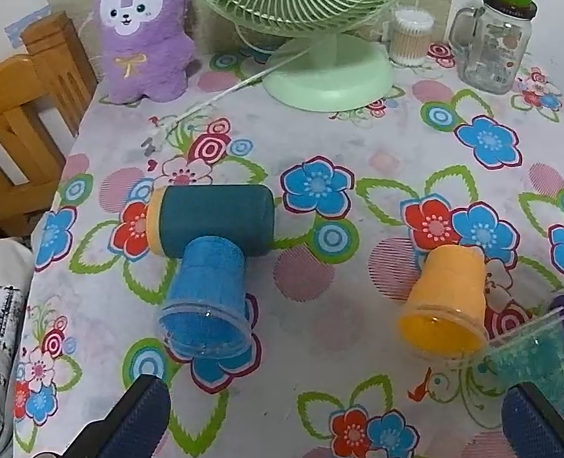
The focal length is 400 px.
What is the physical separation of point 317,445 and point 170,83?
1.521ft

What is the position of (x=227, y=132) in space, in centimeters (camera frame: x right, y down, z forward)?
(-6.7, -11.6, 47.3)

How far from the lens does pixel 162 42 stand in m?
0.46

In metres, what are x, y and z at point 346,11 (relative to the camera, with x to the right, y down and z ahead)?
(0.055, -0.207, 0.337)

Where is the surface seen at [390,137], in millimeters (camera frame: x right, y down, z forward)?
(123, -107, 444)

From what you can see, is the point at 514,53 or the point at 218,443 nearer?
the point at 218,443

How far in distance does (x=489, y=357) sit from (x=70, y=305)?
1.276 feet

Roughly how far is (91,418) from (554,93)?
721mm

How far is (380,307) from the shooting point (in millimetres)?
333

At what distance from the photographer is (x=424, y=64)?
1.737 feet

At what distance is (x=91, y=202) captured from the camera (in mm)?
436

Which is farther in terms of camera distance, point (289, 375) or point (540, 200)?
point (540, 200)

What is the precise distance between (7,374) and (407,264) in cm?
54.6

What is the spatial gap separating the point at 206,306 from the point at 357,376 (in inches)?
5.24

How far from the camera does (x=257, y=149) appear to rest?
45.2cm

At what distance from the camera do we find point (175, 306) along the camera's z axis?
27.4 centimetres

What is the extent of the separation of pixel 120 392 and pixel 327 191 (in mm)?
278

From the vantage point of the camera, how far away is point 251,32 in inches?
22.14

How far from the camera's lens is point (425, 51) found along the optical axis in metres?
0.51

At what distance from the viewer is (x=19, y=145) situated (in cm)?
63.0

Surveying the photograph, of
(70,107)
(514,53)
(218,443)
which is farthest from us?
(70,107)

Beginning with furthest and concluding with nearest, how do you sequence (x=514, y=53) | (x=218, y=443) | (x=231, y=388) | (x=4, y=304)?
(x=4, y=304) > (x=514, y=53) > (x=231, y=388) > (x=218, y=443)

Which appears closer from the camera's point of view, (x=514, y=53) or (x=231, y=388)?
(x=231, y=388)
